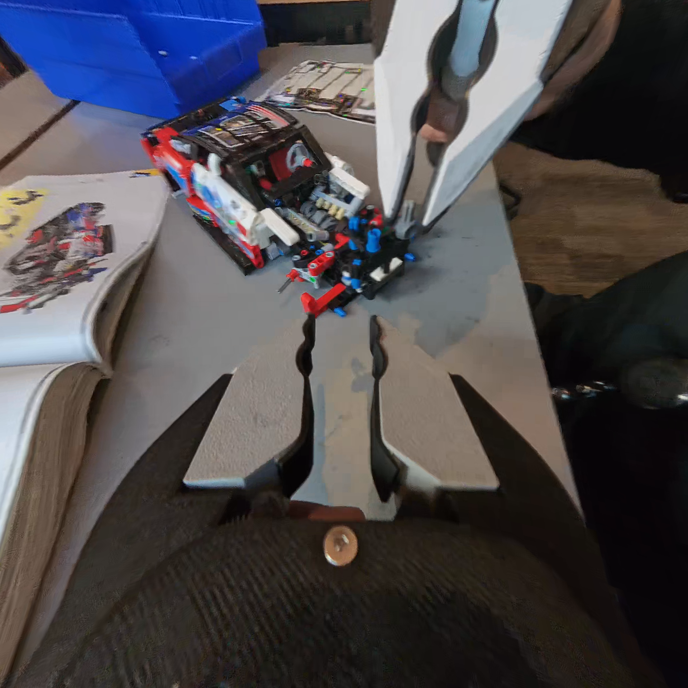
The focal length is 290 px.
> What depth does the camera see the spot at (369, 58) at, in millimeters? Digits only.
465
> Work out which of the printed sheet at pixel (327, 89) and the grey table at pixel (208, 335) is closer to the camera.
grey table
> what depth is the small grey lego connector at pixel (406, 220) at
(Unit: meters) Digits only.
0.120
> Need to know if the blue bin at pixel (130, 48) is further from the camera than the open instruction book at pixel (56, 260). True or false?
True.
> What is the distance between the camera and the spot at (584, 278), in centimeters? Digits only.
108.0
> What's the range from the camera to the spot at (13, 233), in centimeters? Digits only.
28.9
